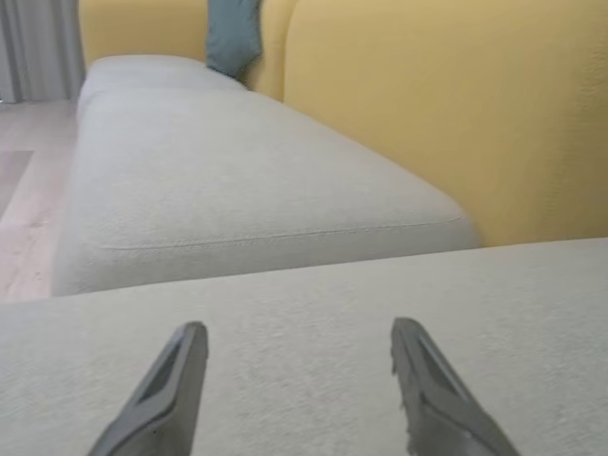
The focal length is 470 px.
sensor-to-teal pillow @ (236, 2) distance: 1731 mm
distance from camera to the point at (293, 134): 926 mm
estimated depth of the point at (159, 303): 338 mm
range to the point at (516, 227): 677 mm
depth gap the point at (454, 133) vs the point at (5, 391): 543 mm
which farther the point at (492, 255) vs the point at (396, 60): The point at (396, 60)
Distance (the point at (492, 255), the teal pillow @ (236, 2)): 1561 mm
